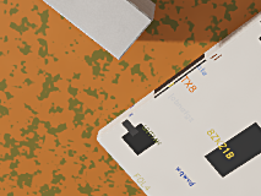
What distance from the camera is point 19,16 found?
13.40 inches

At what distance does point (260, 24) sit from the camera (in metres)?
0.317

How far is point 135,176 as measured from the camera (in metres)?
0.362

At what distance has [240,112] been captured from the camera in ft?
1.112

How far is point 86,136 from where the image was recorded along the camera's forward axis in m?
0.369

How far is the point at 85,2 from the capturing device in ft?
0.957
